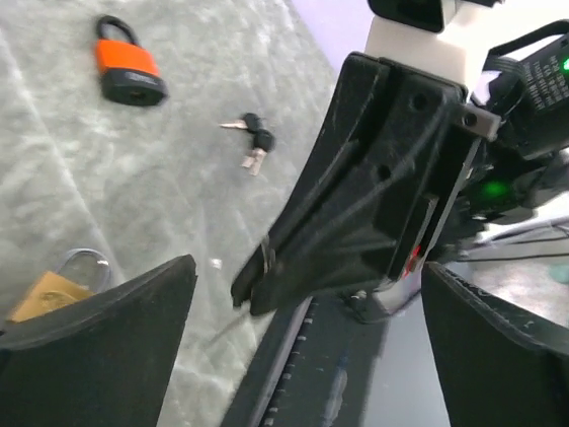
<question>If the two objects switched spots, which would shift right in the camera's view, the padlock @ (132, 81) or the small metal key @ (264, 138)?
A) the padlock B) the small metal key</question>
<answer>A</answer>
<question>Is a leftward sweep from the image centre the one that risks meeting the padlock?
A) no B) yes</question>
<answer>B</answer>
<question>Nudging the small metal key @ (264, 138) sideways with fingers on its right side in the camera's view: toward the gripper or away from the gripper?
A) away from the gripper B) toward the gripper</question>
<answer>A</answer>
